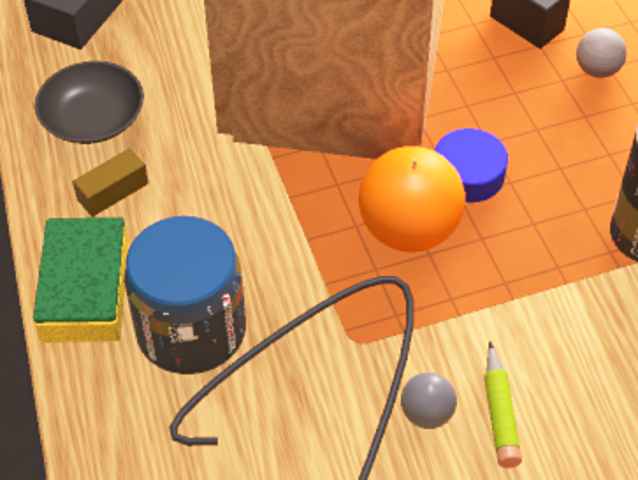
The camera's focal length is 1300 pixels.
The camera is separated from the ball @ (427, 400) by 90.9 cm.
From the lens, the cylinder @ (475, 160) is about 105.0 cm away.
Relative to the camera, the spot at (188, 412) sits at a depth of 94.2 cm.
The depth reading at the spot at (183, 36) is 117.2 cm.
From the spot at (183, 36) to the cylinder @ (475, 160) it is 30.2 cm.
